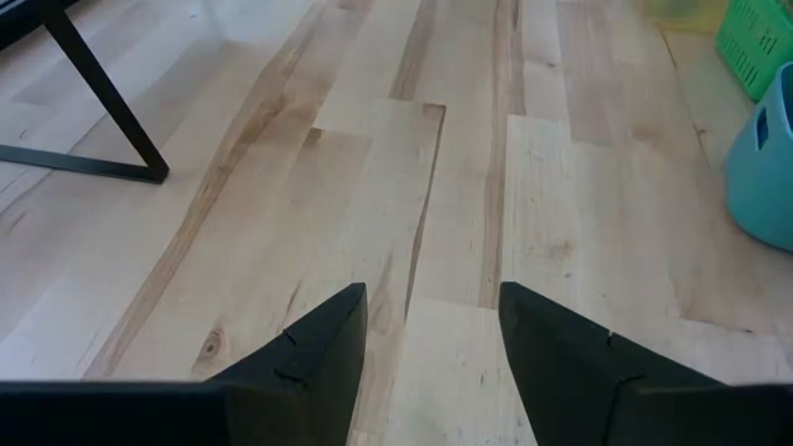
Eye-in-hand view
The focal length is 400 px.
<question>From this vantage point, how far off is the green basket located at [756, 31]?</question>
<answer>roughly 11.6 inches</answer>
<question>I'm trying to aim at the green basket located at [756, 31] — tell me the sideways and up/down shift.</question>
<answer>right: 9.9 inches; up: 3.6 inches</answer>
